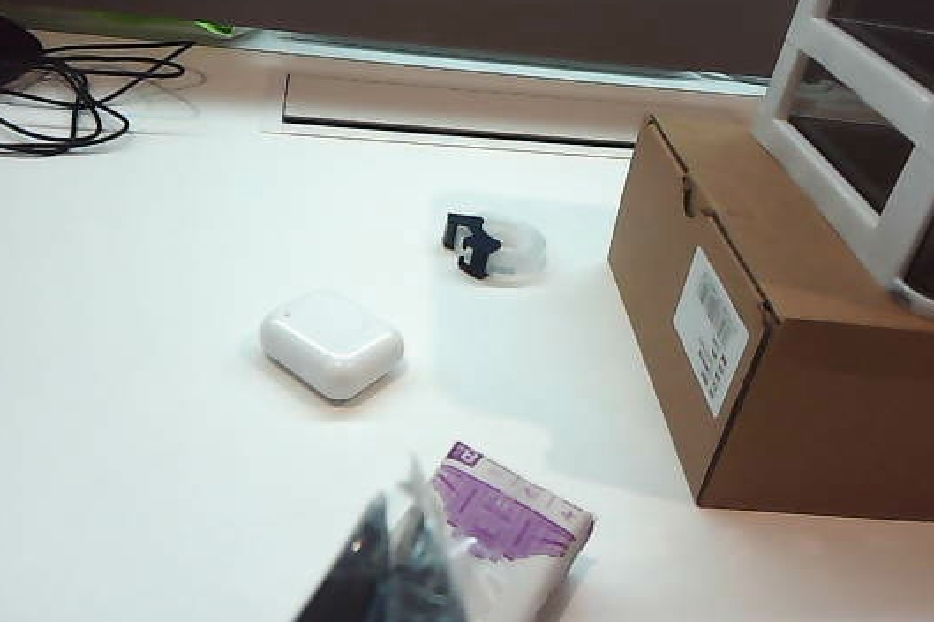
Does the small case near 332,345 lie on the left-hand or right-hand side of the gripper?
left
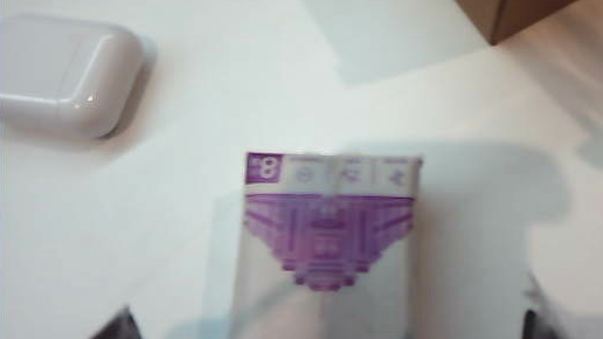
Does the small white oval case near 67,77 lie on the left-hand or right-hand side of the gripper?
left
